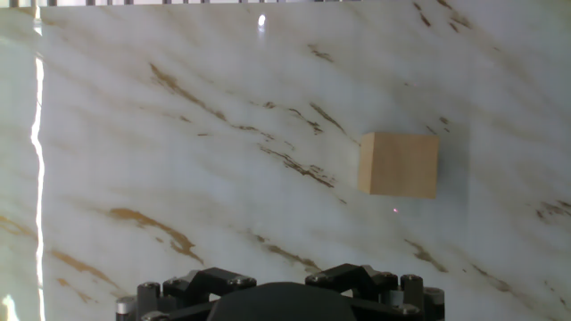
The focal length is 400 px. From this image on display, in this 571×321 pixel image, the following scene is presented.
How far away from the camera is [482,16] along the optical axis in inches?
16.90

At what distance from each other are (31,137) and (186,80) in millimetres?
171

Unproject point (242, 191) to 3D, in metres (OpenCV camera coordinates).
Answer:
(-0.049, 0.036, 0.425)

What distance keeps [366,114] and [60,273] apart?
361 mm

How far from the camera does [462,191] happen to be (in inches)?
16.87

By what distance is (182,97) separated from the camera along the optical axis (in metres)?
0.424

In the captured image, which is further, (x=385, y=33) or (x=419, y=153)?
(x=385, y=33)

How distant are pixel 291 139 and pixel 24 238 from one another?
0.296 m

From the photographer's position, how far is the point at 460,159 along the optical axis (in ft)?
1.406

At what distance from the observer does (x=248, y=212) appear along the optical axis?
1.394 ft

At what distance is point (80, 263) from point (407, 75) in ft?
1.297

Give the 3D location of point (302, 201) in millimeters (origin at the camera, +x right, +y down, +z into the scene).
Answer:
(15, 48, 426)

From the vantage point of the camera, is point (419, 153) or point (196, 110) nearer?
point (419, 153)

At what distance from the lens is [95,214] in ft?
1.386

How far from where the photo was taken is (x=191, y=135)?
424 millimetres

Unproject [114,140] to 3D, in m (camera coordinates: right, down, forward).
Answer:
(-0.181, -0.017, 0.423)

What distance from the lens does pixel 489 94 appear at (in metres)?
0.429

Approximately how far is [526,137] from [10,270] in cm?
56.1

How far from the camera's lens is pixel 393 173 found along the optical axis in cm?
36.6

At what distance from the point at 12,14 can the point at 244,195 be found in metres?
0.306
